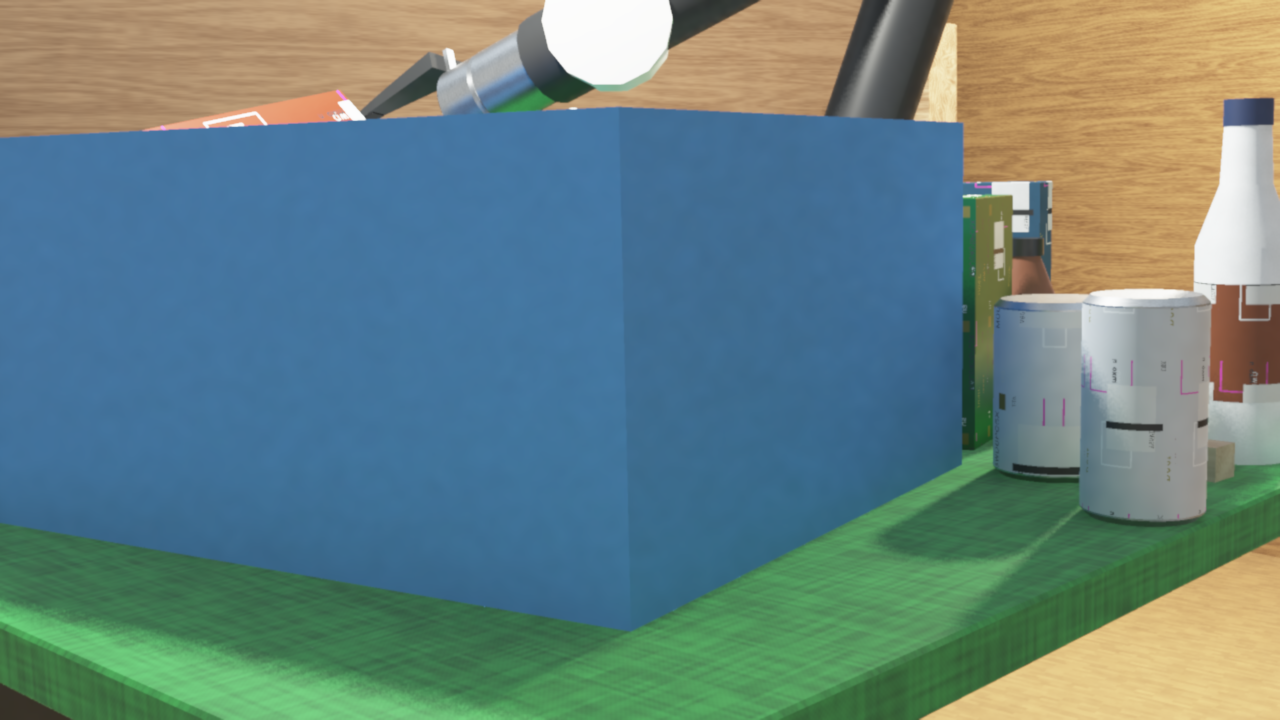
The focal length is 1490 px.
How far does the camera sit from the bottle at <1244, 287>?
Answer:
about 93.3 centimetres
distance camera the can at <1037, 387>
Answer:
about 89.8 centimetres
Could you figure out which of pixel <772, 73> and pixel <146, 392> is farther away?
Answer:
pixel <772, 73>
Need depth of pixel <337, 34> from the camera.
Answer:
about 371.9 centimetres
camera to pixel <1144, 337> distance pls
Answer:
about 77.6 centimetres
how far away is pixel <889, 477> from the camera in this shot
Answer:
about 86.4 centimetres
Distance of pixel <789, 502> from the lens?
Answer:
about 75.4 centimetres
